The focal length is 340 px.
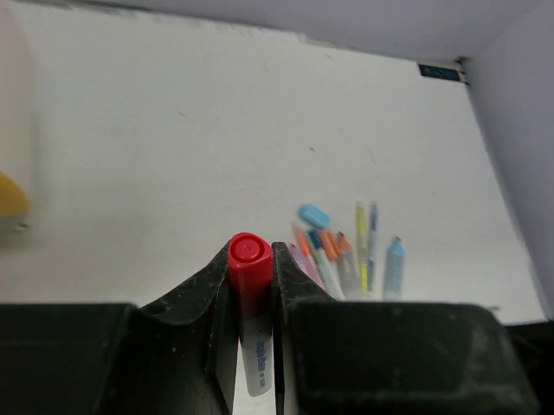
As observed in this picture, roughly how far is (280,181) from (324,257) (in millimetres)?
128

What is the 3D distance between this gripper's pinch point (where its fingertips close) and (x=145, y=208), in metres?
0.328

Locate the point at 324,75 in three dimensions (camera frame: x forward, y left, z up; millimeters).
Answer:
(605, -96, 242)

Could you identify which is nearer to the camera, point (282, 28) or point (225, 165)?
point (225, 165)

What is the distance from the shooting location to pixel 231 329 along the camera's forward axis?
0.102m

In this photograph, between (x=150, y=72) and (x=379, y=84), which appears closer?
(x=150, y=72)

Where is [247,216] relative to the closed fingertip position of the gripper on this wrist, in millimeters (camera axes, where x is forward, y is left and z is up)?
(326, 27, 9)

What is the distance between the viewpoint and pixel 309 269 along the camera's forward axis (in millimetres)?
467

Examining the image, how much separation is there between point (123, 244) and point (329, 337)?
0.428 meters

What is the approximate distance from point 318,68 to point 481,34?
0.381 meters

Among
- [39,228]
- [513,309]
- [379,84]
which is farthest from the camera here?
[379,84]

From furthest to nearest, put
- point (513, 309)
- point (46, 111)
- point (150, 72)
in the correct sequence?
1. point (513, 309)
2. point (150, 72)
3. point (46, 111)

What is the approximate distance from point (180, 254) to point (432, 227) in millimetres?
409

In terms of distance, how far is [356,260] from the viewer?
0.502 metres

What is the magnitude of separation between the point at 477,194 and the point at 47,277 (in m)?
0.688

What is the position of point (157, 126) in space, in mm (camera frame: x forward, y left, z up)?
(479, 159, 119)

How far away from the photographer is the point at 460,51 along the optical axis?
738 millimetres

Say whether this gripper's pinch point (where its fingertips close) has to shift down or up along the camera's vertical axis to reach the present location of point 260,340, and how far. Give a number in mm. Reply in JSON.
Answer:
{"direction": "down", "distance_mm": 32}

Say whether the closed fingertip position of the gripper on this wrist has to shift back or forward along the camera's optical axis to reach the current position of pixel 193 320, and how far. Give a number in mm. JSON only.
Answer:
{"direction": "back", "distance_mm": 87}

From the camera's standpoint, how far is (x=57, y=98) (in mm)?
450

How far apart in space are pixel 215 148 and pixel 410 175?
1.107 ft

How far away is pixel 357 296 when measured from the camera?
0.478 metres

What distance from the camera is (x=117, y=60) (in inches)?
19.48

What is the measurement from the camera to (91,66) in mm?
480

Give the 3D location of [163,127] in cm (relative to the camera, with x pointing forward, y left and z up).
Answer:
(48.1, 15.2, 11.8)

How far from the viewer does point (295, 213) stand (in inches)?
19.62

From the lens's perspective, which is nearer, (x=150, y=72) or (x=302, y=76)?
(x=150, y=72)
